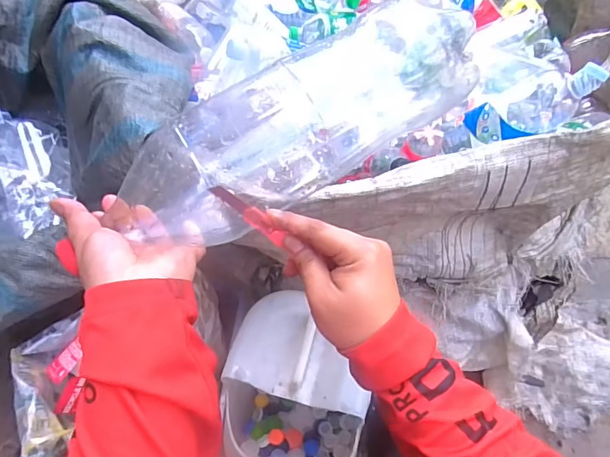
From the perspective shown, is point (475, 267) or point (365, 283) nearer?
point (365, 283)

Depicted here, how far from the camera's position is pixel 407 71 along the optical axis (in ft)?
1.232

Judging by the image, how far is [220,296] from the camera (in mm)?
889

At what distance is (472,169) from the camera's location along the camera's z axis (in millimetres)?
518

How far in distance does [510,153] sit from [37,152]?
0.781m

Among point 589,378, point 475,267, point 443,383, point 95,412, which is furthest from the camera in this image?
point 589,378

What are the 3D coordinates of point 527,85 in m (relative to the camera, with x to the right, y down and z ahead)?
(0.325, -0.208, 0.654)

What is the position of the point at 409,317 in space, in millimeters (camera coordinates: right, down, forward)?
(73, 62, 309)

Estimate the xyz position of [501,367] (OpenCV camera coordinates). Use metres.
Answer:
(0.463, 0.327, 1.040)

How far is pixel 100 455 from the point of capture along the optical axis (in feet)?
0.820

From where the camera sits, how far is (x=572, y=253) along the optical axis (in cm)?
85.0

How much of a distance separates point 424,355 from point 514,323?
62.7cm

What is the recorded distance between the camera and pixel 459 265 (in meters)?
0.749

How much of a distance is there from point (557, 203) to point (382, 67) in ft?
1.214

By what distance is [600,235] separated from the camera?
138.9cm

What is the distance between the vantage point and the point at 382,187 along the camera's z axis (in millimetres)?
512

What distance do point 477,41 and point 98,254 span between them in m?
0.820

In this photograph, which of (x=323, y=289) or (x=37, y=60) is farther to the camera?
(x=37, y=60)

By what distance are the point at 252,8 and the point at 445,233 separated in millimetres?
535

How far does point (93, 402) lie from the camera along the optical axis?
262 mm

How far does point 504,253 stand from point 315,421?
1.787ft

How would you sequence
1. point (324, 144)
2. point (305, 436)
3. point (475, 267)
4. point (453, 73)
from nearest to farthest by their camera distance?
point (453, 73), point (324, 144), point (475, 267), point (305, 436)

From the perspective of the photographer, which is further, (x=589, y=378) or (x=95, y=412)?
(x=589, y=378)
